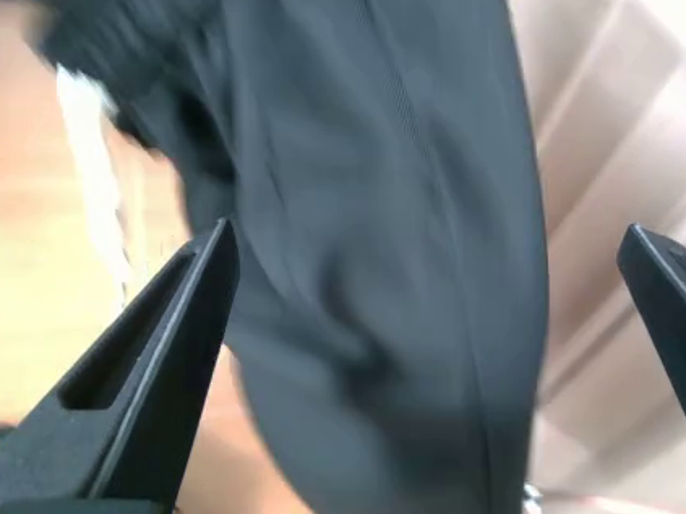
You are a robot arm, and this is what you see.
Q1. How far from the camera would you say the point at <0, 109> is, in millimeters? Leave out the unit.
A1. 1695

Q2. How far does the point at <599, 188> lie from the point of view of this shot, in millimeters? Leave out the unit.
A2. 863

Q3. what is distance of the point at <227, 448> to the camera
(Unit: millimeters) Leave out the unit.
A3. 1176

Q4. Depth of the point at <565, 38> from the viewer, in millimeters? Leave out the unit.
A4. 858

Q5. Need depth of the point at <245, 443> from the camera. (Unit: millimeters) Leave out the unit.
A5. 1182

